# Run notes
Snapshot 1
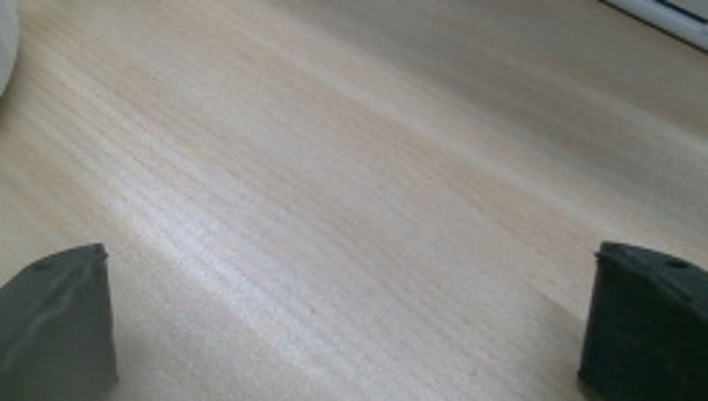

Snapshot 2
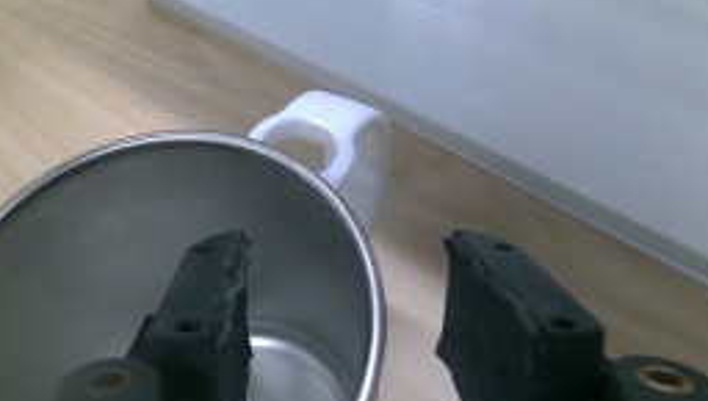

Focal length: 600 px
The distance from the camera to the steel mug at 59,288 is fourteen centimetres.
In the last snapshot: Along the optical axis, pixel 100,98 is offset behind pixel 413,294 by seven centimetres.
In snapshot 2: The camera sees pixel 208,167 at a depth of fourteen centimetres.
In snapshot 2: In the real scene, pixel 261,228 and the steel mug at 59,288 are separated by five centimetres, point to point.
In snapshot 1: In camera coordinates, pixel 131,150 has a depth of twelve centimetres.
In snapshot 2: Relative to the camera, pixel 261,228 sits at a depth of fifteen centimetres.
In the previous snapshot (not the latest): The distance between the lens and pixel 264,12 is fifteen centimetres.
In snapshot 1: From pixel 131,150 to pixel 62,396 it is six centimetres.
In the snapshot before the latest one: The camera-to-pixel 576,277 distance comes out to eleven centimetres.
